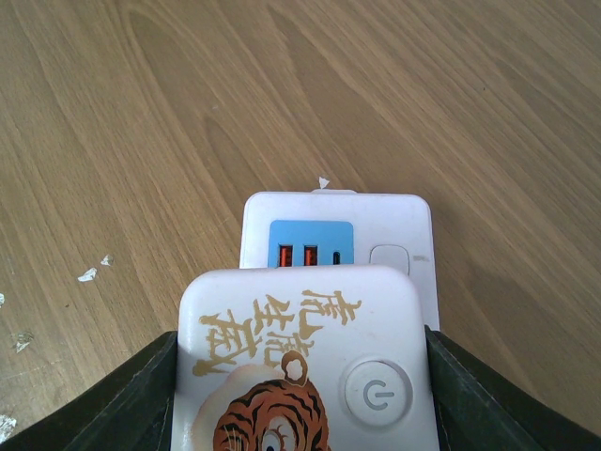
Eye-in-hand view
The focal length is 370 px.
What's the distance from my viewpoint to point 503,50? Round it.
22 cm
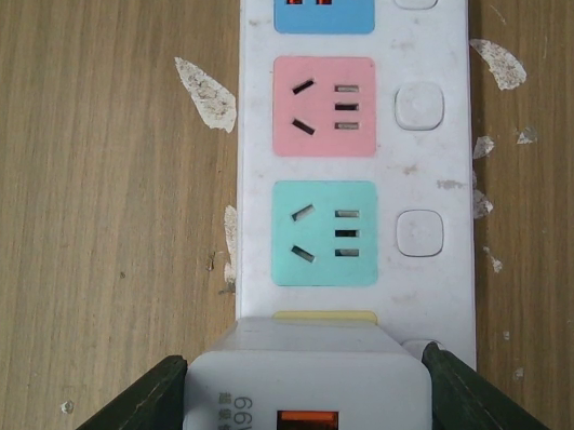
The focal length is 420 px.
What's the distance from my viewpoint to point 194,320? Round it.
16 cm
